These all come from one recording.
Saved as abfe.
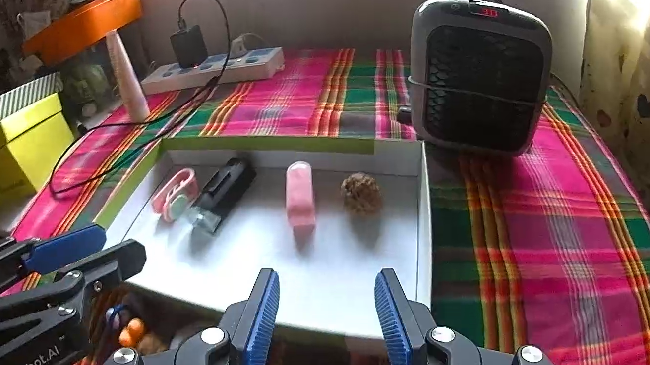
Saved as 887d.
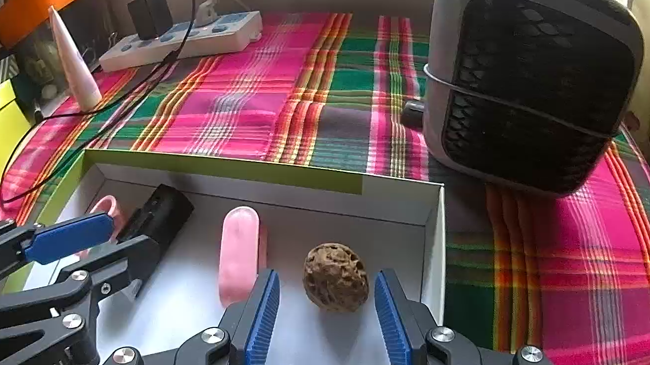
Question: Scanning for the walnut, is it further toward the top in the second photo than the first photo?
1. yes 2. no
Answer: 2.

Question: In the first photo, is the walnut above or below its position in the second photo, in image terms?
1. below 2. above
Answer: 2.

